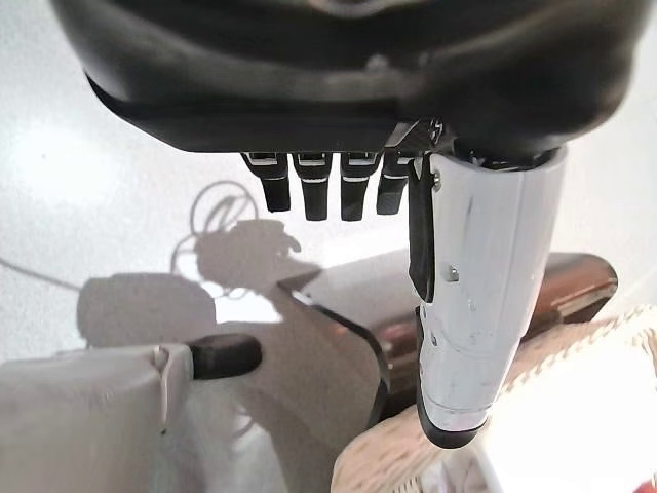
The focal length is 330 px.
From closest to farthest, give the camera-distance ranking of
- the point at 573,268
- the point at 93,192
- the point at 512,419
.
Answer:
the point at 512,419, the point at 573,268, the point at 93,192

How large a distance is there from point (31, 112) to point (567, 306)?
73.0 centimetres

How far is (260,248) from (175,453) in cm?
32.4

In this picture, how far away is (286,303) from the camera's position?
22.19 inches

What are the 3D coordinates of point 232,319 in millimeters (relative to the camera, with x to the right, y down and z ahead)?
(-166, 126, 531)

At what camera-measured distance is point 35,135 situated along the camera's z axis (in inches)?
19.08

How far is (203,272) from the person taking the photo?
0.528m

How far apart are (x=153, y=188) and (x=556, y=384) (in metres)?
0.559

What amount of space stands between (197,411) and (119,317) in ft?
0.587

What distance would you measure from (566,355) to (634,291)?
88.5 cm

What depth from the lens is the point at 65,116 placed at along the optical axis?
501mm

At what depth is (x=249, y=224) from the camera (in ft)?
1.850

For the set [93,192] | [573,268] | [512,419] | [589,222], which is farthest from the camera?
[589,222]

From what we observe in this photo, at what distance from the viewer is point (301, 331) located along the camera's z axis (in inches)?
22.23

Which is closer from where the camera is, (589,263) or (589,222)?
(589,263)

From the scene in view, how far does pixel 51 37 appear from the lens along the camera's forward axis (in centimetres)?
51.2

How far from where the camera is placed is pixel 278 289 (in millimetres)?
563

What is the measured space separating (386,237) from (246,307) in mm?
285

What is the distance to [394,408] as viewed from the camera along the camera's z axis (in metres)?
0.235

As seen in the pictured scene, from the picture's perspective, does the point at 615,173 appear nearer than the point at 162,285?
No

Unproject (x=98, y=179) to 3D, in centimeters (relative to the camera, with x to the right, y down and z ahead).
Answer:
(-35.8, -9.1, 50.1)

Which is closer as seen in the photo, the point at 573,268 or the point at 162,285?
the point at 573,268

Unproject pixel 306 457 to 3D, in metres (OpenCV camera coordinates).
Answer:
(-0.049, 0.351, 0.540)
